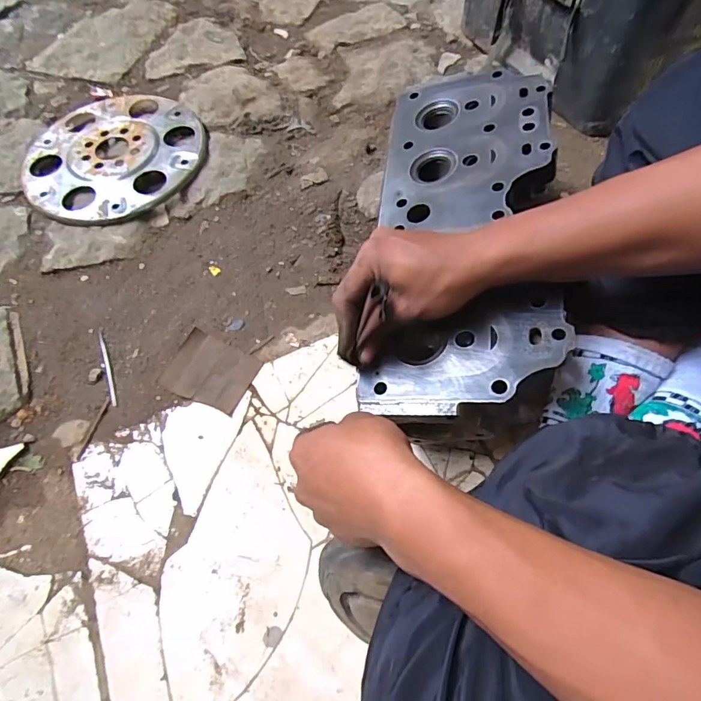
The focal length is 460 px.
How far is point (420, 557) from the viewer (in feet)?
0.761

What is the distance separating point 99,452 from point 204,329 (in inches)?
6.79

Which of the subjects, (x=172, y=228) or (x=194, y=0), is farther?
(x=194, y=0)

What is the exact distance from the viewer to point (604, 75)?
2.033 feet

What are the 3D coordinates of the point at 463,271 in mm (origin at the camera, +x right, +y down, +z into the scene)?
(83, -58, 337)

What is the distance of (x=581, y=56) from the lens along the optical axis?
0.640 m

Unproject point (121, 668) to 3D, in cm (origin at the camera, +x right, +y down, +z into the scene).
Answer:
(-19.6, 27.2, 39.1)

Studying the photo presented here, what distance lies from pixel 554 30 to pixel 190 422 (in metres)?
0.760

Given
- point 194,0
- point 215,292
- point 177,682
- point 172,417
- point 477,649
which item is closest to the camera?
point 477,649

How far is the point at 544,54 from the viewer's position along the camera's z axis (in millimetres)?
716

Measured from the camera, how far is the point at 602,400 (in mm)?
404

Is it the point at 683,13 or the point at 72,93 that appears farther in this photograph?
the point at 72,93

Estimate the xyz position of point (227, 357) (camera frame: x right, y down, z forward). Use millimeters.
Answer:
(-142, 8, 526)

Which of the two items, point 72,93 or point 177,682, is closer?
point 177,682

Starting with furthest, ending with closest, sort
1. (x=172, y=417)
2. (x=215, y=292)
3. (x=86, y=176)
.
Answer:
(x=86, y=176) > (x=215, y=292) > (x=172, y=417)

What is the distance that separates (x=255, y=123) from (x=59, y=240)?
33.4 cm

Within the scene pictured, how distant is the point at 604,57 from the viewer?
60.7cm

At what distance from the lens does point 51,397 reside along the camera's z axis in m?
0.510

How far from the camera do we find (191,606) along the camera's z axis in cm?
41.2

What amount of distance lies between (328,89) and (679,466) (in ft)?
2.398

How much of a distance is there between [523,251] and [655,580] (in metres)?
0.214

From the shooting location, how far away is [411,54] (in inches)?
31.49

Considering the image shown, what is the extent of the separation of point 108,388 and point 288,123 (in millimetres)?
481
